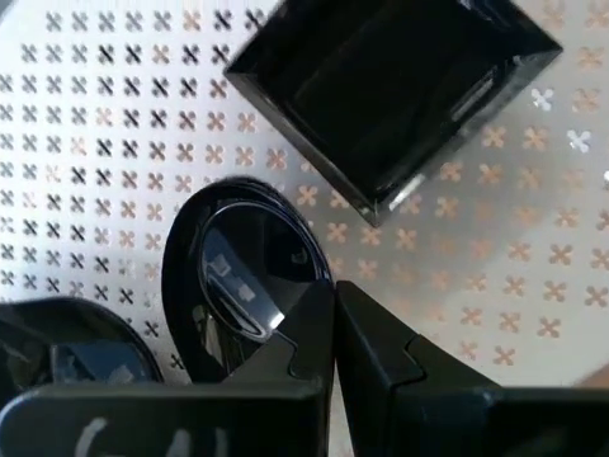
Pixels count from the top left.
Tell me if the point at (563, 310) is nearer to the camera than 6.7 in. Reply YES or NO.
YES
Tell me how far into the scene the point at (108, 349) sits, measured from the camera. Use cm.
14.9 cm
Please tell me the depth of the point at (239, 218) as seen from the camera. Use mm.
137 mm
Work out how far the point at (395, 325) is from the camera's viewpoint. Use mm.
80 mm
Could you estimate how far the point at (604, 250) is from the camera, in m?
0.118 m
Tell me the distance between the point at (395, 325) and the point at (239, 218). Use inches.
2.9 in
